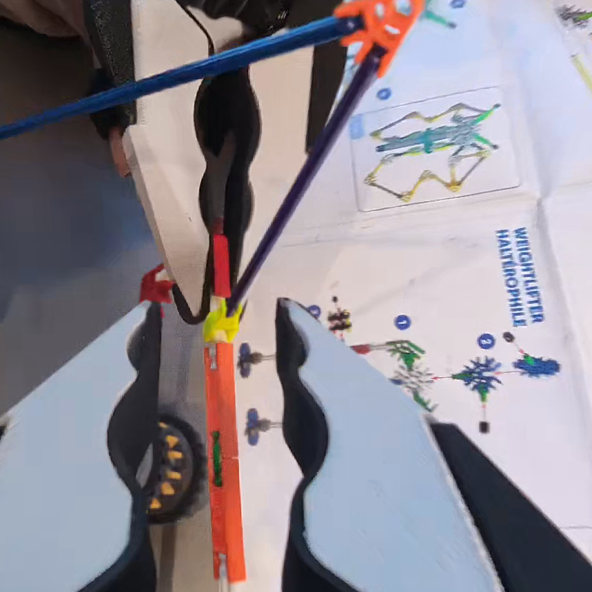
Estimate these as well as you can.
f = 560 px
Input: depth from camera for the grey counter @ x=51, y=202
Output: 304 millimetres
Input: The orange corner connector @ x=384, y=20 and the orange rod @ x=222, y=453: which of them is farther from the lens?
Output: the orange rod
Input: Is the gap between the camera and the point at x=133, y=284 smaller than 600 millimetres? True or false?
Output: true
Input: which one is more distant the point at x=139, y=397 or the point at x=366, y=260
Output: the point at x=366, y=260
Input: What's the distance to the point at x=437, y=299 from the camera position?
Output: 248 millimetres
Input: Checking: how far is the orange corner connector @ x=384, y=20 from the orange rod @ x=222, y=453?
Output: 119 millimetres
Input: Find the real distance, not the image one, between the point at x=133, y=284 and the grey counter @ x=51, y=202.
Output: 78 millimetres
